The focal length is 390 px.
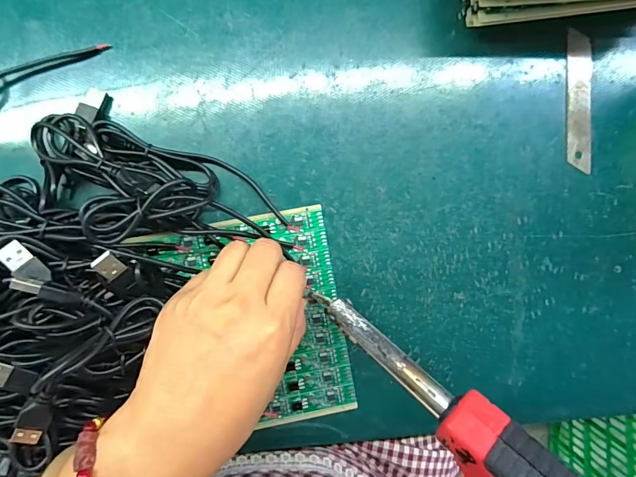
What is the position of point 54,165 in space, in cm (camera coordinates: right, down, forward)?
(-16.1, -4.4, 23.8)

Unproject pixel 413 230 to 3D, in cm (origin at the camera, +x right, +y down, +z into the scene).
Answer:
(6.7, -0.6, 27.3)

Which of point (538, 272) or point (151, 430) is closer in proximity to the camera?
point (151, 430)

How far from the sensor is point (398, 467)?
38.9cm

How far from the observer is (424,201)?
27.3cm

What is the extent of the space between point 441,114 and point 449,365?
17.7 cm

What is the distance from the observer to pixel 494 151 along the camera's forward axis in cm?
27.5

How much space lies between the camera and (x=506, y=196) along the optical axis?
10.87 inches

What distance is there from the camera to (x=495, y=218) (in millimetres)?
276

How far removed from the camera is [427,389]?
0.206 metres

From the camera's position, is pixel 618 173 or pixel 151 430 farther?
pixel 618 173

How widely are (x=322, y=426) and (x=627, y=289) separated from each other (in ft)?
0.792

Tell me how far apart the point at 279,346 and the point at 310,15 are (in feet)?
0.716

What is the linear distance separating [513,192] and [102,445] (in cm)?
29.0

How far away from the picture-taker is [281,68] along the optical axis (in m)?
0.266

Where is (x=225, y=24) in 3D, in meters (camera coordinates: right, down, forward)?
(-0.063, -0.144, 0.263)

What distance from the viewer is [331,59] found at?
268 mm

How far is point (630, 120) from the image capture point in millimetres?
280

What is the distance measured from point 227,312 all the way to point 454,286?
16.4 centimetres

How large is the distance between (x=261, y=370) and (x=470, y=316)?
0.161 metres
